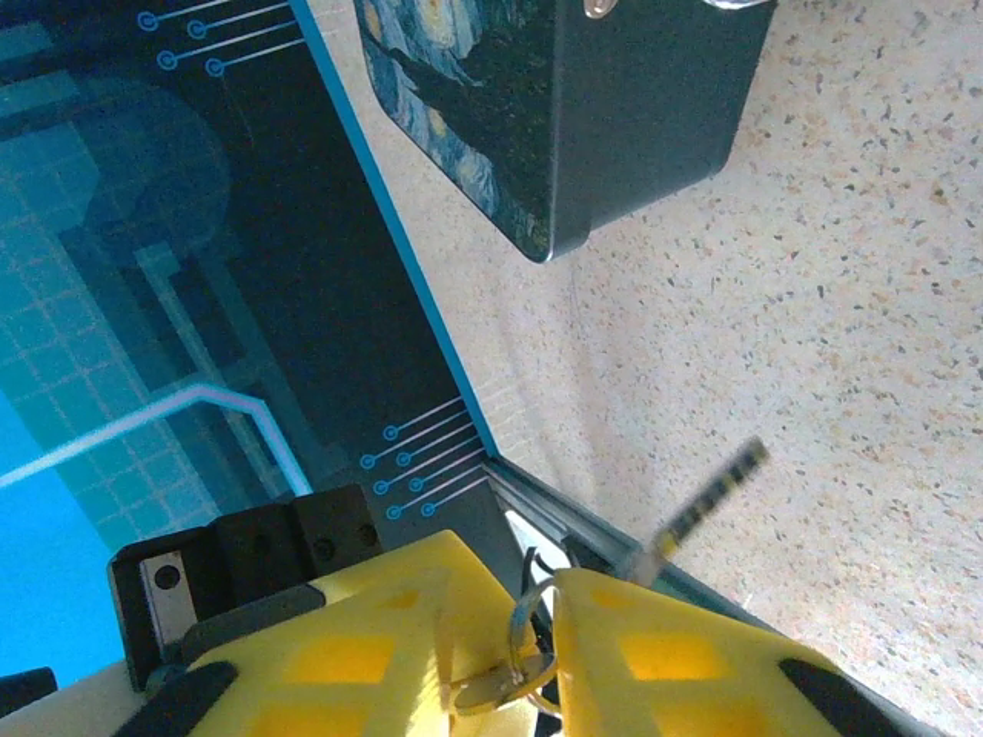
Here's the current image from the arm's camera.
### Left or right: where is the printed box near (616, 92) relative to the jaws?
Right

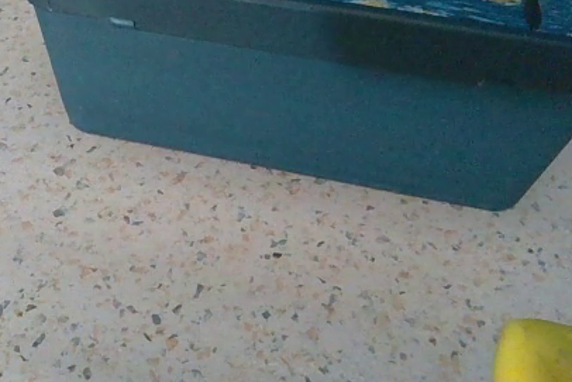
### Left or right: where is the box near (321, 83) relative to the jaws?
Right

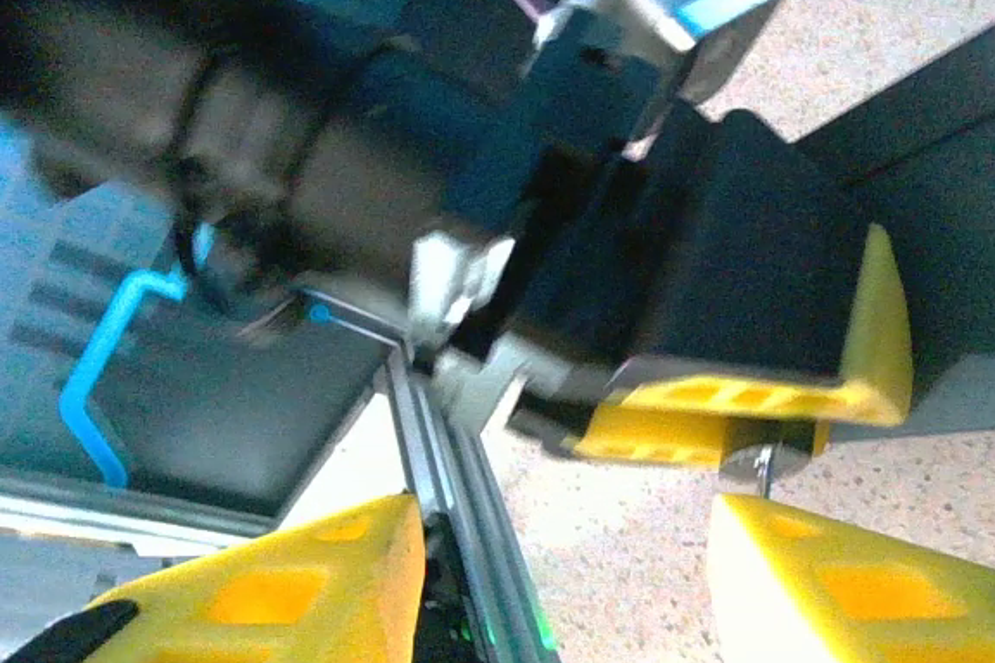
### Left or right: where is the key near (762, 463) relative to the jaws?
Right

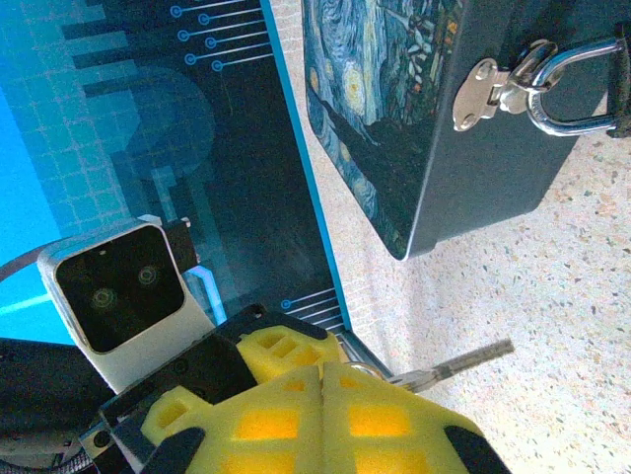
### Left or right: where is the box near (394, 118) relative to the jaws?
Right

